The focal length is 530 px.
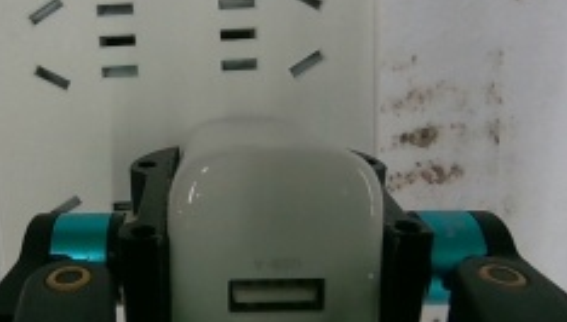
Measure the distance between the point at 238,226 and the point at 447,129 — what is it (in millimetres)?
94

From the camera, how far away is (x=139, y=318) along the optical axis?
3.00 inches

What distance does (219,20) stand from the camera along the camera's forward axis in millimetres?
108

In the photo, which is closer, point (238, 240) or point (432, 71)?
point (238, 240)

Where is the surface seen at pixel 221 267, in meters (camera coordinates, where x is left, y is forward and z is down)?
(0.009, 0.076, 0.015)

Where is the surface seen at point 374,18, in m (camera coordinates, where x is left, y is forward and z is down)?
(-0.018, 0.115, -0.030)

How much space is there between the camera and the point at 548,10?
5.99 inches

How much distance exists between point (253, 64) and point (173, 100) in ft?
0.061

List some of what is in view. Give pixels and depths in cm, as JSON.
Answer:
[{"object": "white USB charger", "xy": [275, 289], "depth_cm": 7.8}]

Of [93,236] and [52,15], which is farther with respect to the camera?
[52,15]

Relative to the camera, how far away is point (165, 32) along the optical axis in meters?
0.107

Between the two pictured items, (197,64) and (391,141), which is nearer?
(197,64)

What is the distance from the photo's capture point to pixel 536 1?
0.496 ft

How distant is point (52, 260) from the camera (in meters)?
0.077

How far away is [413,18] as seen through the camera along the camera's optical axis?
0.145 metres

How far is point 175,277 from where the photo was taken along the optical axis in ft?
0.250

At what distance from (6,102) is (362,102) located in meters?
0.076
